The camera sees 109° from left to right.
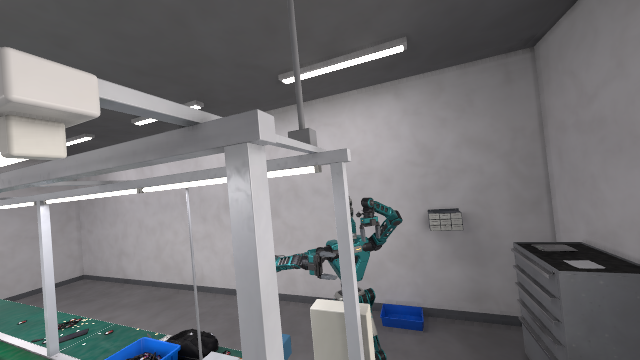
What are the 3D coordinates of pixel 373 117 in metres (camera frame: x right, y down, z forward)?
(0.665, -0.777, 2.880)

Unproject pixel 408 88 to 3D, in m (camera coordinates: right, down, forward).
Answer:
(1.042, -1.077, 2.727)

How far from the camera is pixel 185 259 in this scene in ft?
13.484

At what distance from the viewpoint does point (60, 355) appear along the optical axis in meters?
1.409

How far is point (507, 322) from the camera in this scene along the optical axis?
7.889 feet

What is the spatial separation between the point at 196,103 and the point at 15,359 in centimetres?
248.6

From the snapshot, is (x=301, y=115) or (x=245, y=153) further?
(x=301, y=115)

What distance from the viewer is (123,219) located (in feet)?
15.550

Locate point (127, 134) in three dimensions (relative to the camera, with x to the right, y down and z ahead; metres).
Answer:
(-3.284, -0.776, 3.951)

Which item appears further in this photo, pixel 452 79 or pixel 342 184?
pixel 452 79

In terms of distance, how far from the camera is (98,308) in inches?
145.98

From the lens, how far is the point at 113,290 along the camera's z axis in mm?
4422

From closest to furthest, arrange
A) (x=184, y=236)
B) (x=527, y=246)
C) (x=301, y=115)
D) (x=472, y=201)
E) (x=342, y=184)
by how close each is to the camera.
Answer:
(x=342, y=184) < (x=301, y=115) < (x=527, y=246) < (x=472, y=201) < (x=184, y=236)

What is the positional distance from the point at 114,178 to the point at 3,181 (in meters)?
5.517

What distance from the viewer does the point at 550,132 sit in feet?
7.146

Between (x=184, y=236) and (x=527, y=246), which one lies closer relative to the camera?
(x=527, y=246)

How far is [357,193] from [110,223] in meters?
5.336

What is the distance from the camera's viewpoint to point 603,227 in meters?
1.676

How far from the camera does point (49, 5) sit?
132.2cm

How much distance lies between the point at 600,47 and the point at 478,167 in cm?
121.4

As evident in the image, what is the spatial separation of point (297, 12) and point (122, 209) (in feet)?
17.473

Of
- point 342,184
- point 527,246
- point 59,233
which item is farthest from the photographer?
point 59,233

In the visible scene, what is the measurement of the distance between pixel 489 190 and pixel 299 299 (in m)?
2.747
